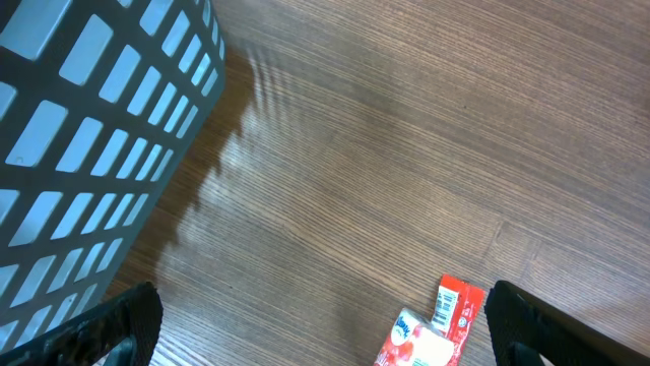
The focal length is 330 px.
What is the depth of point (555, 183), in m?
0.285
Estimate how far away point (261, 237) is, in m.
0.283
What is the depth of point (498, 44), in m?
0.298
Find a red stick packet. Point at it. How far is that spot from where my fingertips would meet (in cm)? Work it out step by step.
Where the fingertips would meet: at (322, 300), depth ~ 9.5 cm
Red stick packet: at (459, 301), depth ~ 27.0 cm
Ahead = object depth - fingertip depth = 27.0 - 9.5 = 17.5 cm
Right of the fingertips ~ 11.1 cm
Down from the fingertips ~ 6.3 cm
Total distance = sqrt(ahead**2 + right**2 + down**2) = sqrt(17.5**2 + 11.1**2 + 6.3**2) = 21.7 cm
